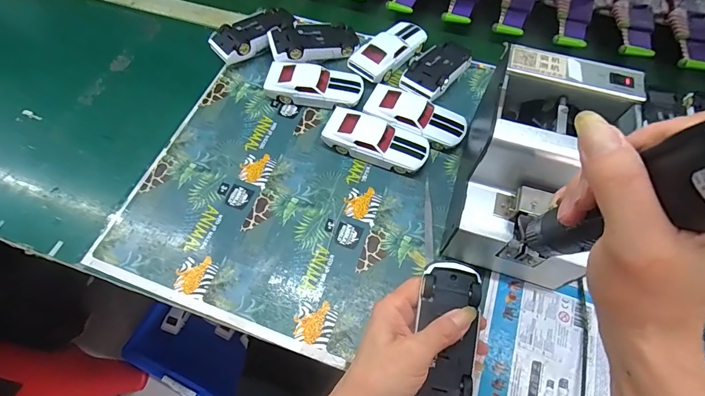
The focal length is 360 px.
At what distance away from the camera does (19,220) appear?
42.7 centimetres

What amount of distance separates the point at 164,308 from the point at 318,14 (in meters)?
0.878

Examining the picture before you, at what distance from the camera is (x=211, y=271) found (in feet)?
1.299

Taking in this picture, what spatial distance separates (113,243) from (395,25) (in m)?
0.471

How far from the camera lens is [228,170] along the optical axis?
0.451 metres

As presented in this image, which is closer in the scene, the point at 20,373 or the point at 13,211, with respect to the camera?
the point at 13,211

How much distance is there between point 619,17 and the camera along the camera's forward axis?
1.779ft

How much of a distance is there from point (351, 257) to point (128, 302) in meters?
0.933

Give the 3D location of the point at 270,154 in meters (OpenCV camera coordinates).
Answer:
(-0.105, -0.056, 0.463)

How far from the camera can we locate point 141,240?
0.411 meters

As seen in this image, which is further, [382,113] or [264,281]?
[382,113]

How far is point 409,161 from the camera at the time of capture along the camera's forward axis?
43.5 cm

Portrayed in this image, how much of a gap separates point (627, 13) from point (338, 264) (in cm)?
57.6

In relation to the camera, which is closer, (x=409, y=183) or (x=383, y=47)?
(x=409, y=183)

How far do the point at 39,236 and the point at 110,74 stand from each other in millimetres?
247

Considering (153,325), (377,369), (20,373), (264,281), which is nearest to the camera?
(377,369)

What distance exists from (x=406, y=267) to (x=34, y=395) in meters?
0.827

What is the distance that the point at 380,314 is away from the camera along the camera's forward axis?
1.027ft

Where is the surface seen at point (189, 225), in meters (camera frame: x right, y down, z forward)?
(-0.188, 0.032, 0.419)

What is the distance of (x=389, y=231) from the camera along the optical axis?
1.364 feet

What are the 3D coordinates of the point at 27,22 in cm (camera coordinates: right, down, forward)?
(-55.1, -29.7, 61.3)

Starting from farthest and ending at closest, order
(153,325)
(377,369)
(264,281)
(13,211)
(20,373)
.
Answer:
(153,325) → (20,373) → (13,211) → (264,281) → (377,369)

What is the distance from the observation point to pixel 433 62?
0.483 m
